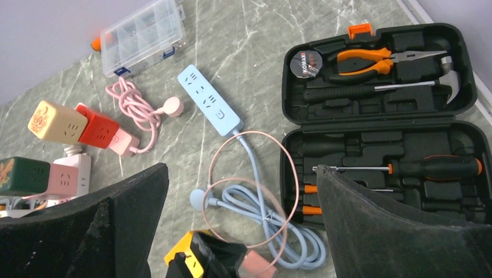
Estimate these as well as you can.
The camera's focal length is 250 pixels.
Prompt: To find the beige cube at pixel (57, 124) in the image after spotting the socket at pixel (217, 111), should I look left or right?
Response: Left.

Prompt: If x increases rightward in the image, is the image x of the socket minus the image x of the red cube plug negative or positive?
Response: Positive.

